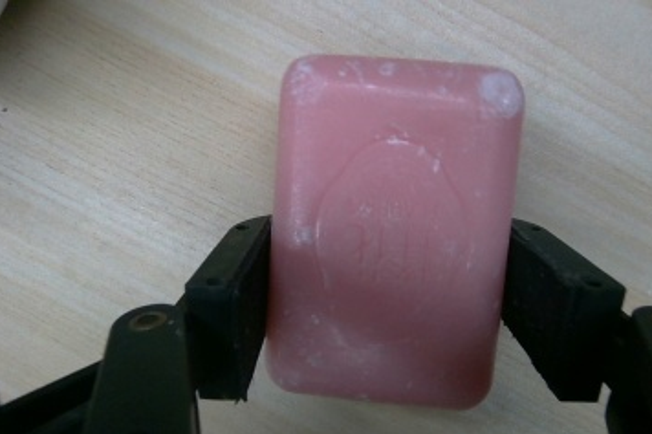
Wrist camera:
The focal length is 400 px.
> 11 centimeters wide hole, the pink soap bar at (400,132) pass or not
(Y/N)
Y.
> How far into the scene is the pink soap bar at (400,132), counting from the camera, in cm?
7.6 centimeters.
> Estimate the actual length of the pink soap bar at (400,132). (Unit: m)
0.069 meters.
